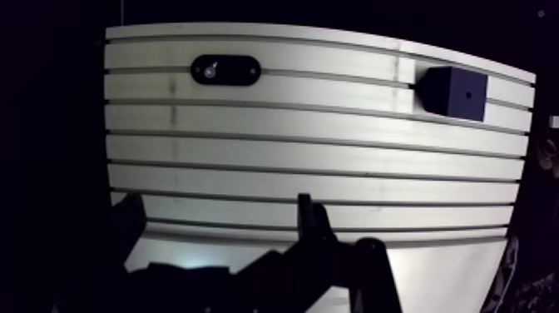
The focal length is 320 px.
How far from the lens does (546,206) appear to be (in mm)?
1635

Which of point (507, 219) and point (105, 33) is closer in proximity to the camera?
point (105, 33)

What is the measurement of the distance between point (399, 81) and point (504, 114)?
24.0 cm

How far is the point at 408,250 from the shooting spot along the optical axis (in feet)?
1.774

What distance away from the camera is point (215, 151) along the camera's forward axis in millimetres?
490

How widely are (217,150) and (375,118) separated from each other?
9.94 inches

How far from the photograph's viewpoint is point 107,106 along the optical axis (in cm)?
46.4

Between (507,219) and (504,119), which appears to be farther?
(507,219)

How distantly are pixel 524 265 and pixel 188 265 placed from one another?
239.5cm

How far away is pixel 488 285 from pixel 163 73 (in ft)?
2.581

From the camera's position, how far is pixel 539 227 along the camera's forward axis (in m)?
1.670

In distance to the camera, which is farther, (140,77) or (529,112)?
(529,112)

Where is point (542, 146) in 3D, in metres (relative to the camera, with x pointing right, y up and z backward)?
(1.659, 0.119, -1.466)

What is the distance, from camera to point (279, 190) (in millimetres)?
509

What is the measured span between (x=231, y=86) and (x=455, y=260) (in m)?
0.536

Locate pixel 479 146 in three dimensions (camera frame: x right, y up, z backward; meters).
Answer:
(0.374, 0.035, -0.499)

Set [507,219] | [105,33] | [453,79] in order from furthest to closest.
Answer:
[507,219]
[105,33]
[453,79]

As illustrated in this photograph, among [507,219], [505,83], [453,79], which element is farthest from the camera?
[507,219]

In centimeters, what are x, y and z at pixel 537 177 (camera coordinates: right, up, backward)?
(173.2, -8.3, -158.2)

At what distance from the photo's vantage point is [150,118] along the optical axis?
18.60 inches

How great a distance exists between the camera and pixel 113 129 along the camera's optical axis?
47.4 cm

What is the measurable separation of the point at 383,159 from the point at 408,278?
9.88 inches

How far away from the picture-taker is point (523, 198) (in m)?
1.613
